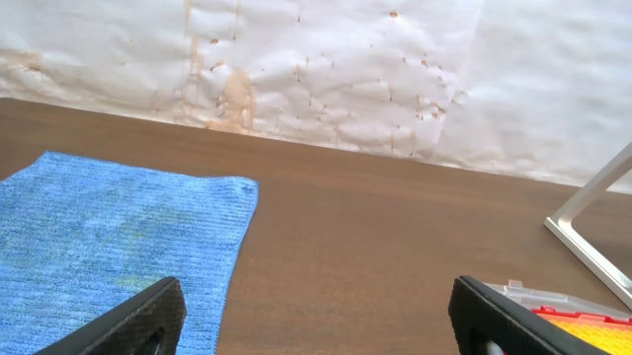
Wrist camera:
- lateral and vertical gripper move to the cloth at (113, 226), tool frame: left by 23 centimetres and down by 13 centimetres
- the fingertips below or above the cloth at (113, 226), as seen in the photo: below
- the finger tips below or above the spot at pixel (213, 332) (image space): above
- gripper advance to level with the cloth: 20 centimetres
